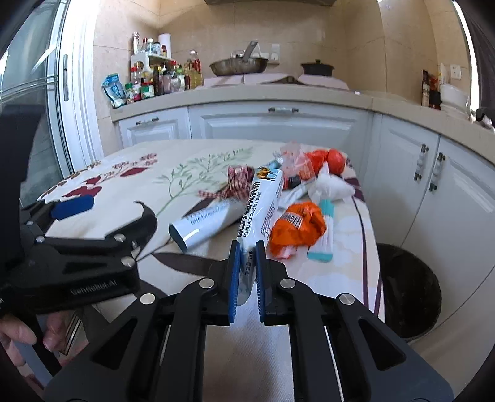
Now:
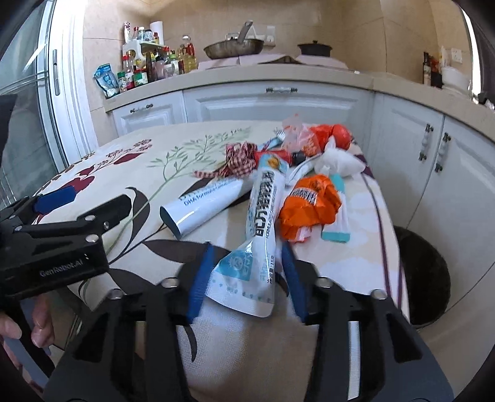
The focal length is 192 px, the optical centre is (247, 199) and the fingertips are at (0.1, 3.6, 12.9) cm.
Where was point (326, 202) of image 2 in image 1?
[310, 227]
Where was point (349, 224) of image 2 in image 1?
[334, 245]
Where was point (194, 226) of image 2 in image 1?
[199, 242]
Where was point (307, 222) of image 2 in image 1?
[292, 242]
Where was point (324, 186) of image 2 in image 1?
[310, 212]
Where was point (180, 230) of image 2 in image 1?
[187, 245]
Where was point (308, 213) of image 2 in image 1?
[293, 235]
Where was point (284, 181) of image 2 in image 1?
[277, 204]
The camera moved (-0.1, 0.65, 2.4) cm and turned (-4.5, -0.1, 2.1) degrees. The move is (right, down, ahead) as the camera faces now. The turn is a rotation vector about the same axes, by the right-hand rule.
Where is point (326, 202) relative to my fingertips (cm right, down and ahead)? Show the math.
Match in image 1: (310, 227)
Lens distortion: too large to triangulate
Estimated depth ≈ 13.0 cm
Right of the camera ≈ 5.7 cm
Down from the camera ≈ 0.2 cm
Offset = (right, down, depth) − fingertips = (5.7, 0.2, 13.0) − (0.1, 3.6, 12.9) = (5.6, -3.4, 0.1) cm
Is that point where the fingertips would close? no
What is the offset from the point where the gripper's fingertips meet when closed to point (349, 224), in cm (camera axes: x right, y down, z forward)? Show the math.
Match in image 1: (334, 245)
Lens distortion: too large to triangulate
Estimated depth ≈ 15.1 cm
Right of the camera ≈ 8.9 cm
Down from the camera ≈ 2.2 cm
Offset = (right, down, depth) − fingertips = (8.9, 2.2, 15.1) − (0.1, 3.6, 12.9) = (8.8, -1.4, 2.2) cm
Is that point where the fingertips would close? no
